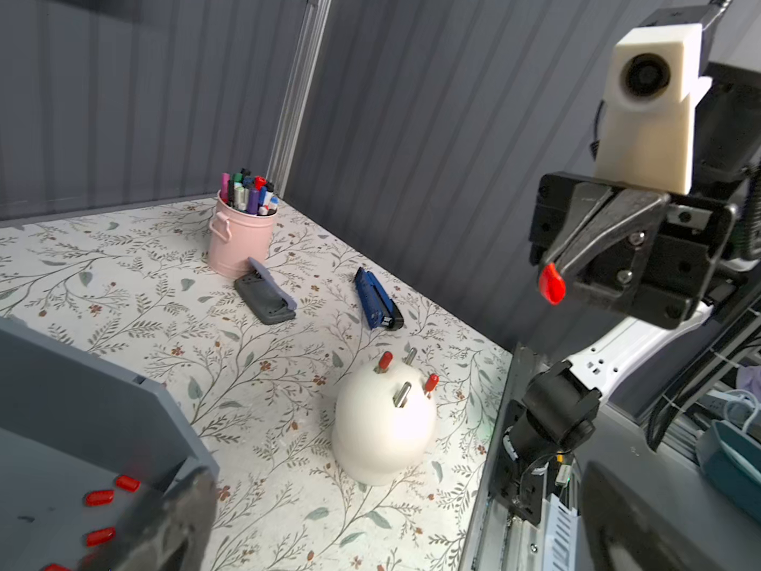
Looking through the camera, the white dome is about 37.4 cm away.
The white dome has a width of 11.3 cm.
